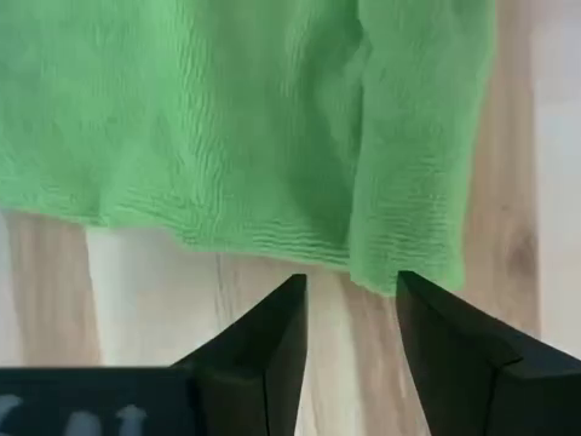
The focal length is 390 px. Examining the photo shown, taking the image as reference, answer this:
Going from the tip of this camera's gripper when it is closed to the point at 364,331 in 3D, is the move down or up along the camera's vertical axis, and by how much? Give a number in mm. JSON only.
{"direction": "down", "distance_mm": 25}

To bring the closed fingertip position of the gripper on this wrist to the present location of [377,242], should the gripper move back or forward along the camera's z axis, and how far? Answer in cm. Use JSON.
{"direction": "forward", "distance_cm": 2.9}

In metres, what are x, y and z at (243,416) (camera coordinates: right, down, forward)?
(-0.006, 0.024, 0.047)

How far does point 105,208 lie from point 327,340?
0.096 m

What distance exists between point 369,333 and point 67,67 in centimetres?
14.6

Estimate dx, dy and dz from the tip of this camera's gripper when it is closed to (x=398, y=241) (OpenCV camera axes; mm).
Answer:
(22, -12, 29)

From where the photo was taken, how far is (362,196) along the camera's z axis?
0.453ft

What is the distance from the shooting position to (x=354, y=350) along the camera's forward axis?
0.155 m

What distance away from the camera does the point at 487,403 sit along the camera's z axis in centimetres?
5.8

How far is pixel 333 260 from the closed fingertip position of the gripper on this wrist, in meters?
0.033

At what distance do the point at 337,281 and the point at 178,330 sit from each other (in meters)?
0.063

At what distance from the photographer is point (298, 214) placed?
14.0 cm

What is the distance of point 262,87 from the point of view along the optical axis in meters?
0.140

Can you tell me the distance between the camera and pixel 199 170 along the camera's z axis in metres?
0.139

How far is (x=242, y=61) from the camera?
5.44 inches

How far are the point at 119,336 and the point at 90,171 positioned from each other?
61mm

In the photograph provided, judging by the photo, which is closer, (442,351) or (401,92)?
(442,351)

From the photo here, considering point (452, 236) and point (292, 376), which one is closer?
point (292, 376)

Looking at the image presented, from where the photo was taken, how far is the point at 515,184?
0.154m

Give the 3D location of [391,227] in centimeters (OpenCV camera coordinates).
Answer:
(3.6, 0.3, 13.7)

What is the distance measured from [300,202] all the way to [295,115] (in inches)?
1.23

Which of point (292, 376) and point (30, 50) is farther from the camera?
point (30, 50)

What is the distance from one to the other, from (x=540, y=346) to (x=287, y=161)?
10.0 centimetres

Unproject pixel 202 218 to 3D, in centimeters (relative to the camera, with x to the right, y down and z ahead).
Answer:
(-3.1, 0.0, 14.1)

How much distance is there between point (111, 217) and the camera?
0.465ft
